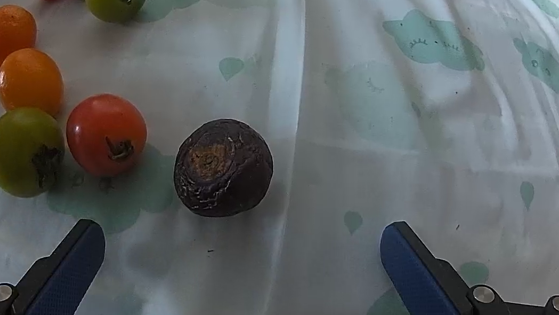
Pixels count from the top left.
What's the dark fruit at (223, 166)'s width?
I'd put it at 3.4 centimeters.
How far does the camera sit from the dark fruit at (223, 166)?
10.6 centimeters.
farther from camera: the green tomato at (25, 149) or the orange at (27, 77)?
Farther: the orange
